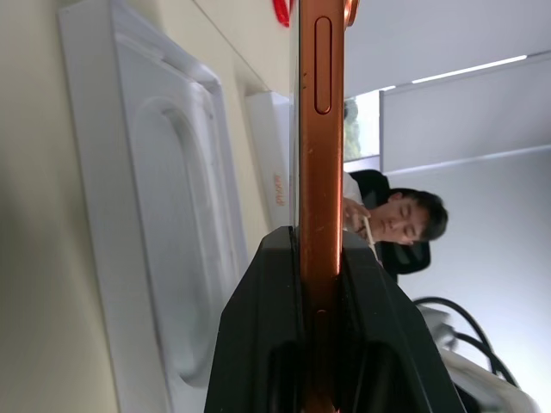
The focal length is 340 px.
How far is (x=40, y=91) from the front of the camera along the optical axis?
0.334 ft

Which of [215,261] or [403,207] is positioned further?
[403,207]

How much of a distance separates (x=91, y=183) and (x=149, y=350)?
6.5cm

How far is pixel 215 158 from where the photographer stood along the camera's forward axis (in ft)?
0.69

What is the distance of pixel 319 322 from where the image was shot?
0.07 meters

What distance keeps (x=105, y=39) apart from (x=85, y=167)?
52mm

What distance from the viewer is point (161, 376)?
0.13 metres

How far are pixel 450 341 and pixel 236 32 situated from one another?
0.32m

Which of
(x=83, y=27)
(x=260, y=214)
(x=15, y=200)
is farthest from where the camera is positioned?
(x=260, y=214)

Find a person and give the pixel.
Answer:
[405, 219]

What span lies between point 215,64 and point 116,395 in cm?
21.5

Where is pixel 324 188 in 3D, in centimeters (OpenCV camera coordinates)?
(0.9, -0.4, 6.7)

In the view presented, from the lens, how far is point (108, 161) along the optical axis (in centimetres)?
12.2

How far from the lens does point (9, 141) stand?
9.0 cm

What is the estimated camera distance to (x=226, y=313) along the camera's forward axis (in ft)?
0.21

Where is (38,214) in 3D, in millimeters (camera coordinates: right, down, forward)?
(-68, 3, 95)

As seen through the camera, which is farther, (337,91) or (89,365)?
(89,365)

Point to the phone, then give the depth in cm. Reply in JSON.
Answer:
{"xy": [320, 129], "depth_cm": 6.8}

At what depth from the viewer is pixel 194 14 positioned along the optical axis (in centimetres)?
22.1
